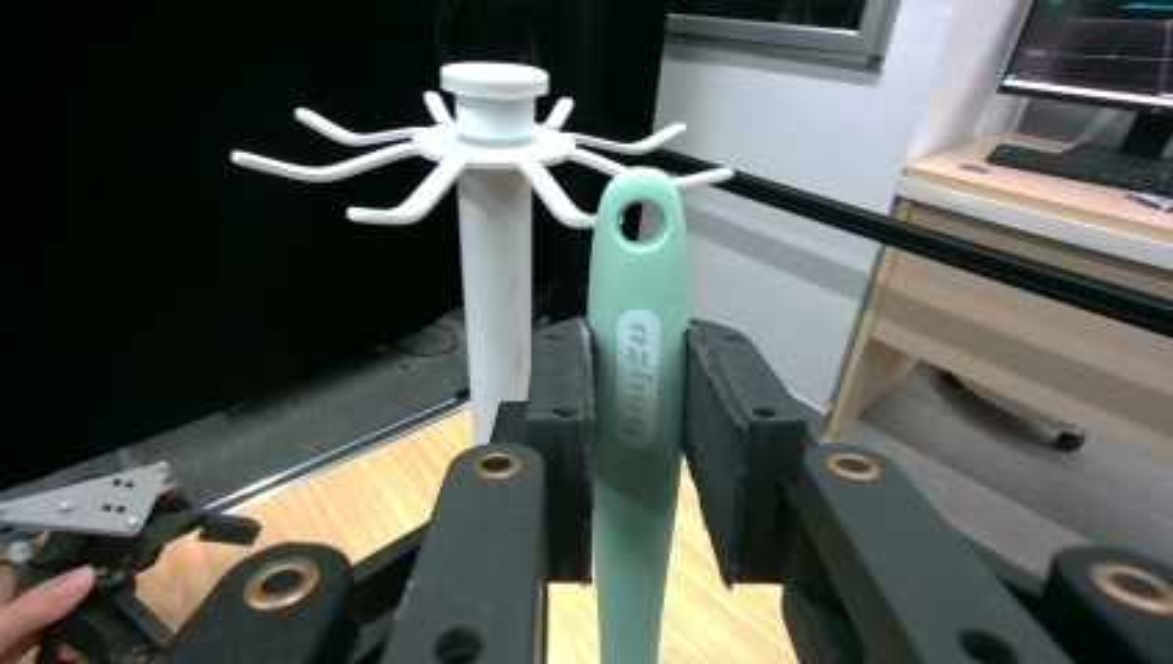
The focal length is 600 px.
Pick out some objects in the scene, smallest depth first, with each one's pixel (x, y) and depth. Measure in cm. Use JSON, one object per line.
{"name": "wooden desk", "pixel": [369, 502], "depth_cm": 58.6}
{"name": "wooden desk", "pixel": [1113, 380], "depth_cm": 114.1}
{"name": "black keyboard", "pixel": [1088, 164], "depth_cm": 126.2}

